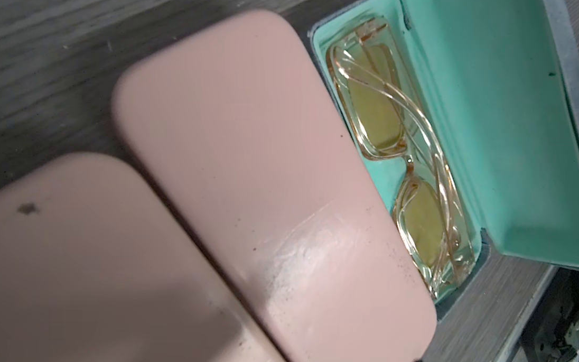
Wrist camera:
Straight-line distance, the surface at x=114, y=24 to the surface at x=374, y=82? Answer in inches.
4.2 inches

How far are the surface at x=426, y=220 and the surface at x=470, y=40 from each other? Answer in inches.
3.4 inches

which of the surface at x=114, y=24 and the surface at x=431, y=90 does the camera see from farther away
the surface at x=431, y=90

Does the surface at x=190, y=259 appear deeper in the image than the surface at x=374, y=82?
nope

